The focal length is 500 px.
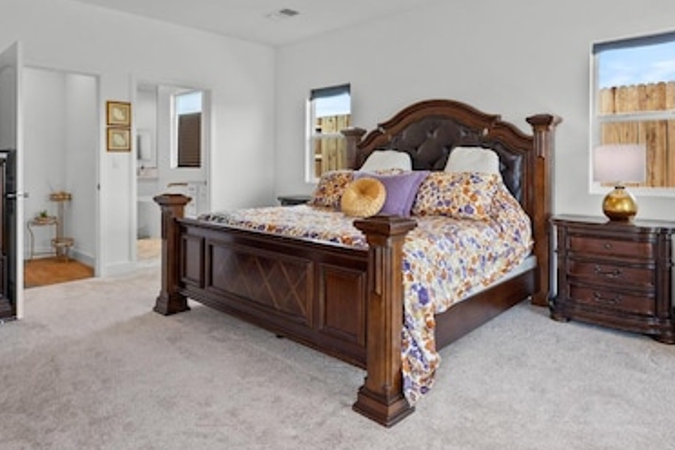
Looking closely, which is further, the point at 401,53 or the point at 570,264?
the point at 401,53

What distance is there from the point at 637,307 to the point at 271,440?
2629mm

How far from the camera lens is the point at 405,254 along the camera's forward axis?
2560 mm

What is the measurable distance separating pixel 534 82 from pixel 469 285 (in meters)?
2.16

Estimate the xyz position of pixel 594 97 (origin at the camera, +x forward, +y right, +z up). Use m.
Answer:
(3.99, 2.03, 1.03)

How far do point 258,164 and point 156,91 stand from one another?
2.12m

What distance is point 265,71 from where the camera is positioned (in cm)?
642

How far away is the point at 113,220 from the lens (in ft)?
17.0

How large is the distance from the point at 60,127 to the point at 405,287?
5.51 m

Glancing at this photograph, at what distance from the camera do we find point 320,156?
6.12 meters

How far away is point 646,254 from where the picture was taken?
3.44 m

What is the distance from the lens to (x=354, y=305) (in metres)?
2.64

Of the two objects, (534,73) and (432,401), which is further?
(534,73)

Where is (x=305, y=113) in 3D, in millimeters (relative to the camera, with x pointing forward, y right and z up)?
(6165, -415, 1427)

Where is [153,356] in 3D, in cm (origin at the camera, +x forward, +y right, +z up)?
(304, -111, -77)

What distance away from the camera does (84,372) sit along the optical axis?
110 inches

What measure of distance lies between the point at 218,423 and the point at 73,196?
15.6 feet

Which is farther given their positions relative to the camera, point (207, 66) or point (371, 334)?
point (207, 66)

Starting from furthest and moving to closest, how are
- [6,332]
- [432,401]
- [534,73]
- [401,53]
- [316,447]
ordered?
[401,53]
[534,73]
[6,332]
[432,401]
[316,447]

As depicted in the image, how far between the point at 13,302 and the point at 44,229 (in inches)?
116

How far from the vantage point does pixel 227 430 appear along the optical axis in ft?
7.40

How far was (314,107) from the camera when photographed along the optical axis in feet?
20.1

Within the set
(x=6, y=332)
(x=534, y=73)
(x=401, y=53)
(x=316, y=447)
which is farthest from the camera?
(x=401, y=53)
